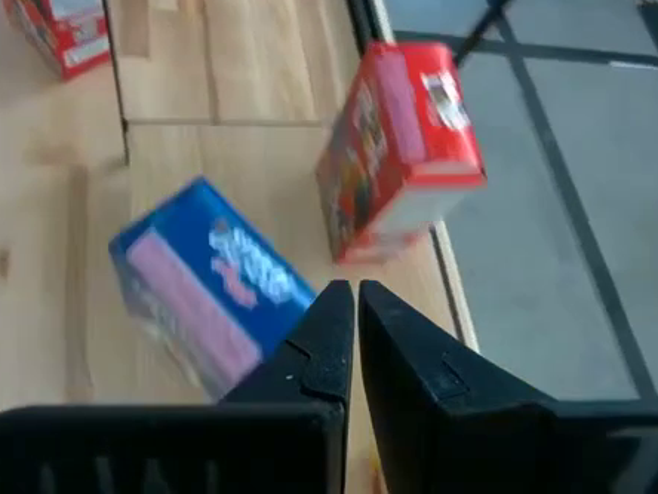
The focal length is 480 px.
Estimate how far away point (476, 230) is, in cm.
141.4
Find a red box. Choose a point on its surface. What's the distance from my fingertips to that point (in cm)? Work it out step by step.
Where the fingertips would meet: at (367, 305), depth ≈ 10.9 cm
Red box: at (399, 168), depth ≈ 20.4 cm
Forward = object depth - fingertip depth = 20.4 - 10.9 = 9.5 cm
Right of the fingertips ≈ 2.3 cm
Down from the fingertips ≈ -4.2 cm
Distance = √(forward² + right² + down²) = √(9.5² + 2.3² + (-4.2)²) = 10.6 cm
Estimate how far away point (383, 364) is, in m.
0.080
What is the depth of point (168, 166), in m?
0.302
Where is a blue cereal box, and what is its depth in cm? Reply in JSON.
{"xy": [221, 295], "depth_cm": 15.3}
